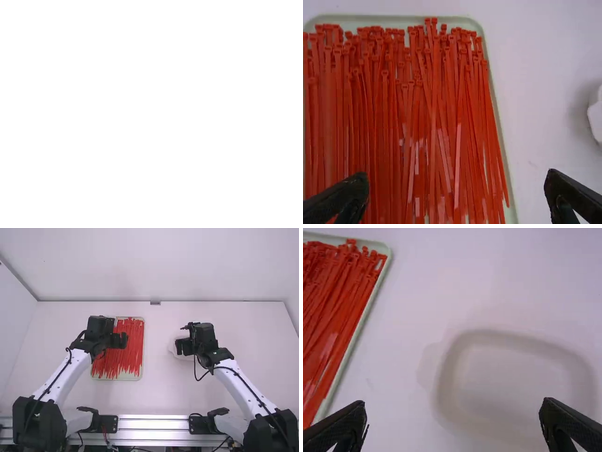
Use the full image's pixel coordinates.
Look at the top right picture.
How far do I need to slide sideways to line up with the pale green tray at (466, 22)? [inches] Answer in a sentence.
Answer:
To be in line with the pale green tray at (466, 22), the fingertips should slide 0.7 in right.
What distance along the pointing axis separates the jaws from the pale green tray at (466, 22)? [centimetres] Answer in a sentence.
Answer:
Measured along the approach axis, the fingertips are short of the pale green tray at (466, 22) by 27.4 cm.
